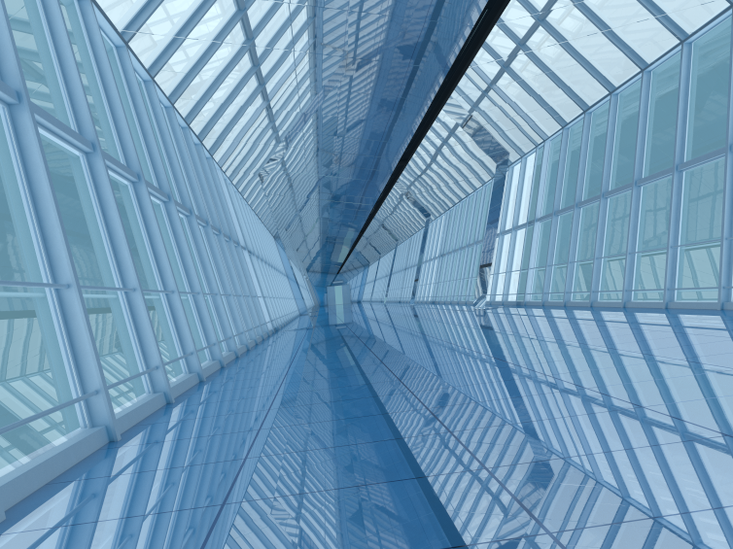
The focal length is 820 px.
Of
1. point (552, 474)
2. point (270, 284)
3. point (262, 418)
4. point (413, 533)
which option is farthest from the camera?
point (270, 284)

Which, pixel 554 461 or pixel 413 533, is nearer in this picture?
pixel 413 533

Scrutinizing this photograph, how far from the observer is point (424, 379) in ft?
23.9

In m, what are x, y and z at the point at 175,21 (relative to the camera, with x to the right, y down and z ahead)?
(-2.52, -3.17, 10.42)

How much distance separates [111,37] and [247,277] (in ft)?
35.8

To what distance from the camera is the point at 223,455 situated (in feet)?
15.5

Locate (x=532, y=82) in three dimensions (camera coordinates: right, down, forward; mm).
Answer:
(2850, -3171, 13883)

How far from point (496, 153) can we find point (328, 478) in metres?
20.5

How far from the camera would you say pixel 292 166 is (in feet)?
72.3

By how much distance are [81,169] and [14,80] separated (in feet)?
59.8

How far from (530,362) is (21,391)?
1884cm

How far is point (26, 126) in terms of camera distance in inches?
227

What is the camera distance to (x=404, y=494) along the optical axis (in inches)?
133

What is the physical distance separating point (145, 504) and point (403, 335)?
11.0 meters

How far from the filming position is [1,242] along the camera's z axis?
25195 mm

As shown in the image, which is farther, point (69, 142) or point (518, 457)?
point (69, 142)

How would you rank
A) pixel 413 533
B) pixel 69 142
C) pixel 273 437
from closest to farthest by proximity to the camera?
1. pixel 413 533
2. pixel 273 437
3. pixel 69 142

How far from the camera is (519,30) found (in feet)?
32.7

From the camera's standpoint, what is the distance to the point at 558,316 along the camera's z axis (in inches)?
609

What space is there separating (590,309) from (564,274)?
65.0 feet

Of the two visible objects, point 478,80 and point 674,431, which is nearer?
point 674,431

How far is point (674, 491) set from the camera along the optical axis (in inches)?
116

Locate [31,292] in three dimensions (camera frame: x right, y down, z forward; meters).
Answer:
(-8.65, 0.34, 23.12)
